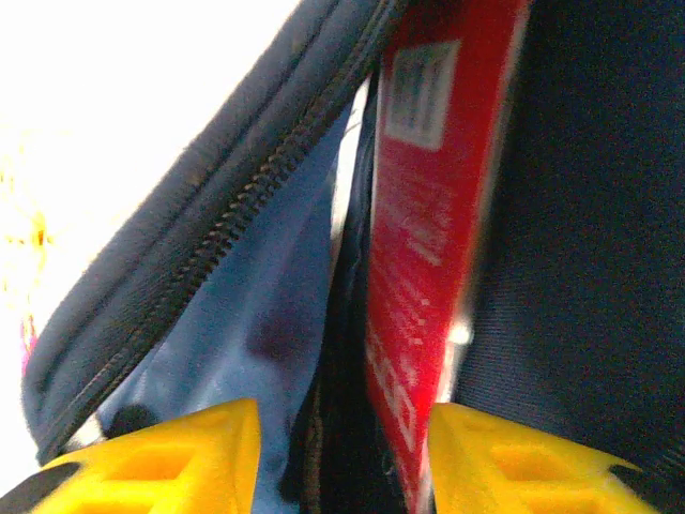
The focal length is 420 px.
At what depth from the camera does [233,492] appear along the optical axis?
0.071 metres

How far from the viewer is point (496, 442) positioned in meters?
0.071

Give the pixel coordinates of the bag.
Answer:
(578, 214)

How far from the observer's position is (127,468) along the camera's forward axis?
0.065 m

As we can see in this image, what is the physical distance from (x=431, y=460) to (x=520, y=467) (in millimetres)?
19

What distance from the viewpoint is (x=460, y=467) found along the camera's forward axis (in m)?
0.067

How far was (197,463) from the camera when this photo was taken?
0.065 meters

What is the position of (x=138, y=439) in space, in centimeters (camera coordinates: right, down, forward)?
(-3.5, 3.1, 7.1)

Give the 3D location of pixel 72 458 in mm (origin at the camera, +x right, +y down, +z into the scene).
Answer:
(-42, 31, 65)

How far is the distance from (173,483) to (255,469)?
3.3 cm

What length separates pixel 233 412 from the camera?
0.082 m

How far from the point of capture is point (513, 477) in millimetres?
72

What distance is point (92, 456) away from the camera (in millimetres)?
66
